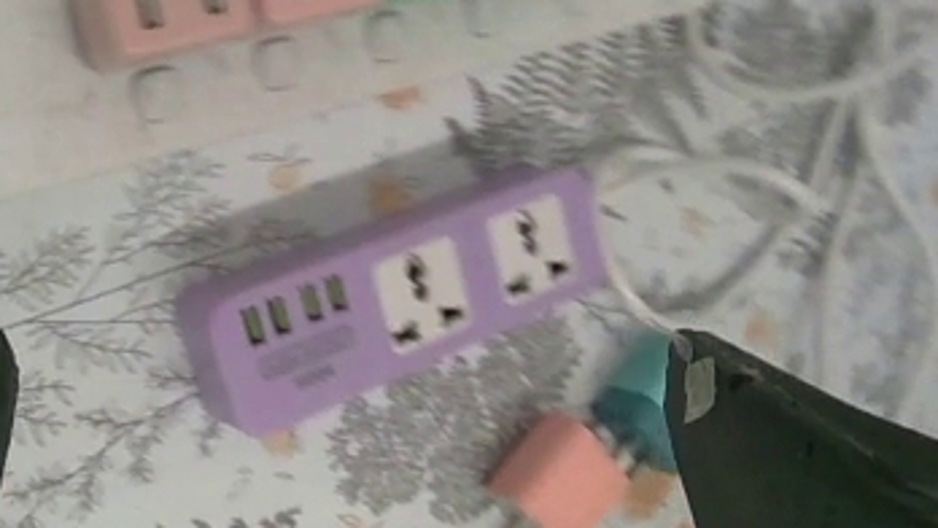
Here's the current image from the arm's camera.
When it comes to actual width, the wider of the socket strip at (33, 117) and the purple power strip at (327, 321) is the socket strip.
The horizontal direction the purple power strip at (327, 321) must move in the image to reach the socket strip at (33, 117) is left.
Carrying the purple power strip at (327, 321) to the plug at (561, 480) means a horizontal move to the right in the frame.
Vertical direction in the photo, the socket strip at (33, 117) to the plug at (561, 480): down.
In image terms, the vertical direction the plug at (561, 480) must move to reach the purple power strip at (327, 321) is up.
